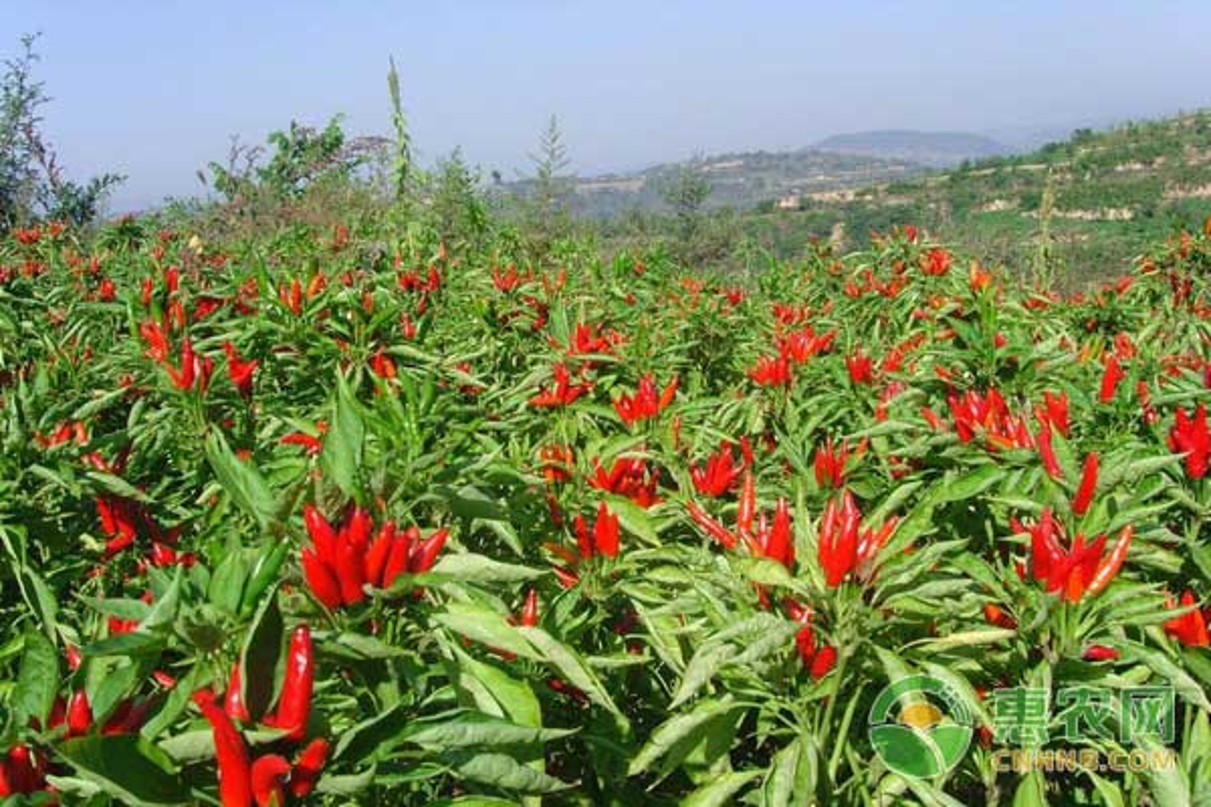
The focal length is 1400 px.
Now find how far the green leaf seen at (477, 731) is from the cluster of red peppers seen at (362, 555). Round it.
6 inches
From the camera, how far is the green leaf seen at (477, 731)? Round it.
36 inches
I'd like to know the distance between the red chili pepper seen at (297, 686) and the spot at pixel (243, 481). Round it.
10 inches
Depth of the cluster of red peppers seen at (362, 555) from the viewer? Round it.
39 inches
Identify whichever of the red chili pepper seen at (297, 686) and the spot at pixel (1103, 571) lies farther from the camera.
The spot at pixel (1103, 571)
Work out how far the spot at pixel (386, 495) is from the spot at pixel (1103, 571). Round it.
22 inches
